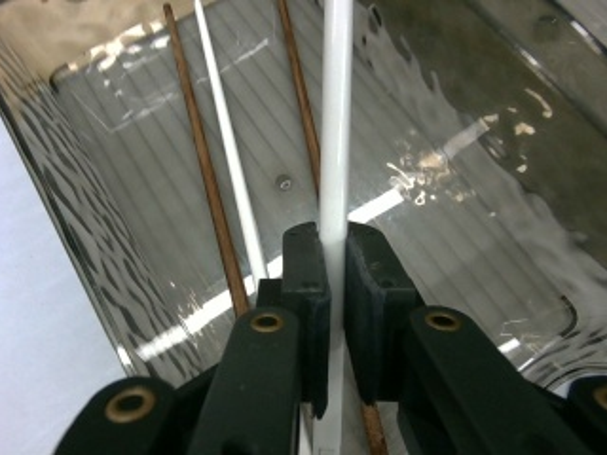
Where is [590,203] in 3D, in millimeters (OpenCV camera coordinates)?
(100, -8, 144)

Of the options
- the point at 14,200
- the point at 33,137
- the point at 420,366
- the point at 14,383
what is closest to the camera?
the point at 420,366

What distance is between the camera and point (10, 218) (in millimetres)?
199

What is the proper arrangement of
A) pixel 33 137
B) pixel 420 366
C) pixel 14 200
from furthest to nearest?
pixel 14 200, pixel 33 137, pixel 420 366

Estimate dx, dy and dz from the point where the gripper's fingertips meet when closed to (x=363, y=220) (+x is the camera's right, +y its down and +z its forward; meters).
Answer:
(0.021, -0.011, 0.081)

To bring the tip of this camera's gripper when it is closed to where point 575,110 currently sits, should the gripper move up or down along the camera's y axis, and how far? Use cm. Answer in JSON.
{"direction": "up", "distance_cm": 4.5}

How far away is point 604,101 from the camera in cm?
13.1

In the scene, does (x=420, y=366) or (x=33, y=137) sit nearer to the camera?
(x=420, y=366)

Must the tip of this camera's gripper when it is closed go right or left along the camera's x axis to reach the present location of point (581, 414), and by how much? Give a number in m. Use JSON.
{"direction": "right", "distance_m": 0.030}

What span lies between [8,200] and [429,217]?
0.681 ft

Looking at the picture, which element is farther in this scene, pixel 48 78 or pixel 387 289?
pixel 48 78

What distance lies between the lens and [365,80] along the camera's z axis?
218mm

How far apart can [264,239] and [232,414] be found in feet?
0.468

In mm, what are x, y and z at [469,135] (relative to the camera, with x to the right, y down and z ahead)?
(73, -41, 183)

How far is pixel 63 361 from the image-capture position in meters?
0.179

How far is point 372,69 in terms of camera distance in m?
0.220

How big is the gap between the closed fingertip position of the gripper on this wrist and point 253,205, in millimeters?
91

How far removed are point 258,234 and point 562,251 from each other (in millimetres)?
130

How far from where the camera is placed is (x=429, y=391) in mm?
61

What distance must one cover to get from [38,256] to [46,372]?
5.4cm

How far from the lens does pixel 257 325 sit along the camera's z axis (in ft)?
0.235

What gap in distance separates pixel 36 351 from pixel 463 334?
0.615 feet

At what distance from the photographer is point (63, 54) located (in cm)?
21.9

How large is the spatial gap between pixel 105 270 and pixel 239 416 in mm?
96

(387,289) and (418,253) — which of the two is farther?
(418,253)

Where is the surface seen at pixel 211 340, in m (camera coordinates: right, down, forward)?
(-0.040, 0.049, 0.179)

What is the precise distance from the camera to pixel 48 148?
0.481ft
